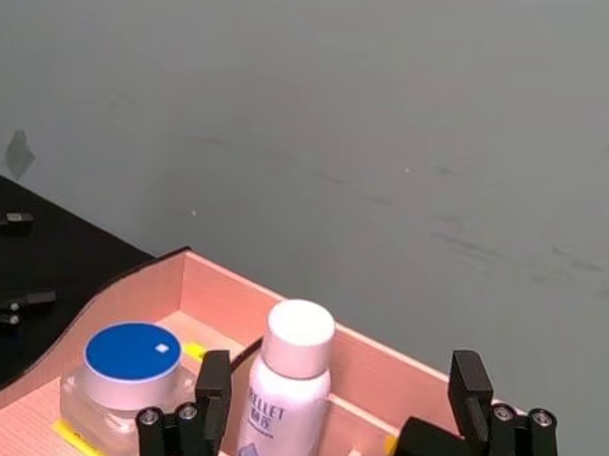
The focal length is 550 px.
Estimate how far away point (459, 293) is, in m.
0.495
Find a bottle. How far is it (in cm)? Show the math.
Location: (289, 381)
Edges: (249, 385), (327, 399)
Size in pixels = sqrt((327 - 249)**2 + (399 - 385)**2) = 79 px
Physical size ~ 4.0 cm
Distance from the camera = focal length * physical size / size in pixels = 550 * 4.0 / 79 = 27.8 cm
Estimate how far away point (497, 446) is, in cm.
12.9
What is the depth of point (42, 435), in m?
0.309
